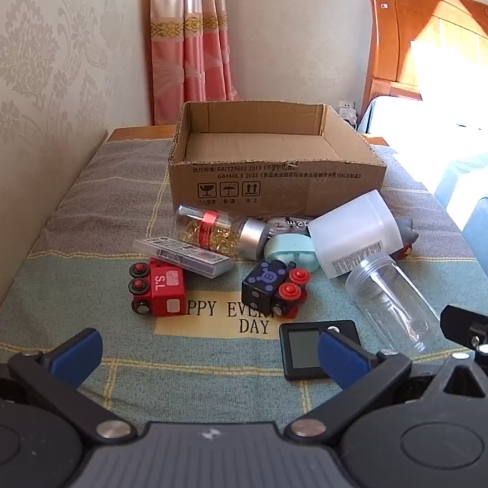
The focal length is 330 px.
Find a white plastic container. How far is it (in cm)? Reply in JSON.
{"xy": [361, 228], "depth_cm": 28.4}
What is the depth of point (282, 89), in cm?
145.4
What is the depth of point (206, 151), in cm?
50.1
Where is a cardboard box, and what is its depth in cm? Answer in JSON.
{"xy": [223, 172], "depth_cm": 34.3}
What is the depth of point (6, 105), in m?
0.284
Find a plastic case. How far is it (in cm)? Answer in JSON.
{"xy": [210, 264], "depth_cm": 28.9}
